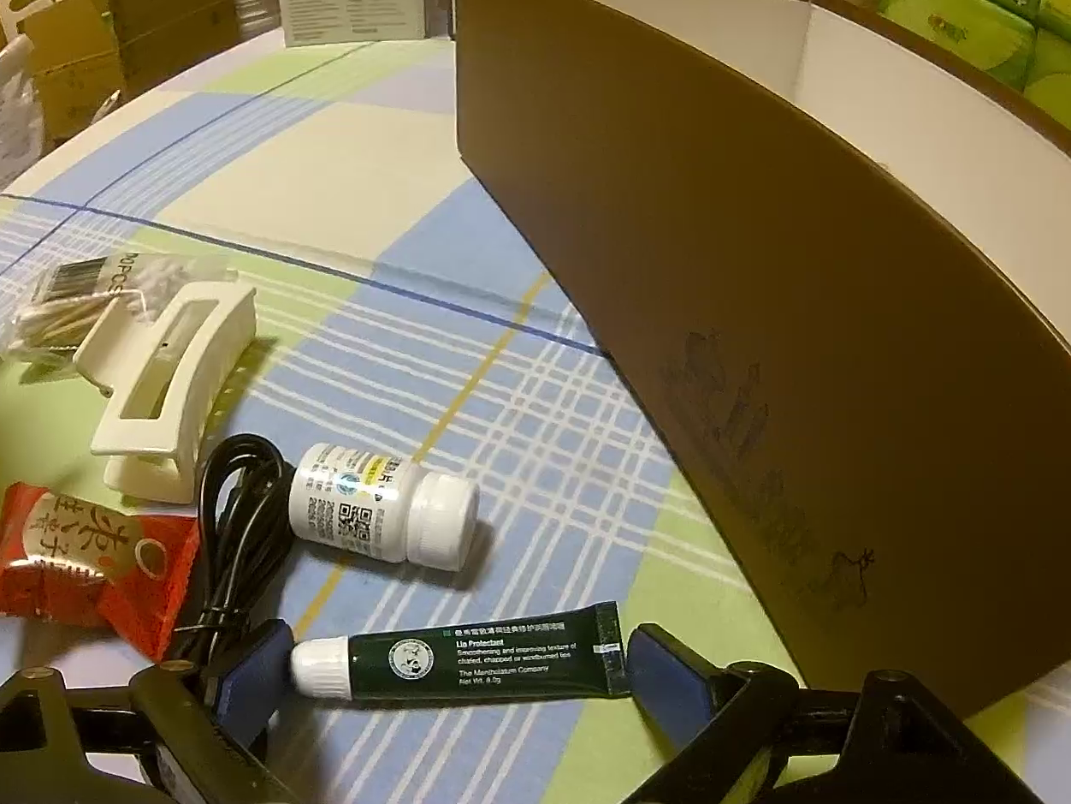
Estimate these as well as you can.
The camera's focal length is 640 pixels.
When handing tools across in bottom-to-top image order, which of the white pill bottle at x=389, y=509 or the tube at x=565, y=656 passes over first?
the tube

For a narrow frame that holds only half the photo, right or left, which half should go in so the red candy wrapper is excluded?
right

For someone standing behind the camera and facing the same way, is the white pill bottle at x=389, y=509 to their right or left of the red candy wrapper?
right

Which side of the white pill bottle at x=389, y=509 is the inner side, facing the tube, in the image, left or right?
right

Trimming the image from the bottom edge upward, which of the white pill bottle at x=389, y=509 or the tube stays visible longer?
the white pill bottle

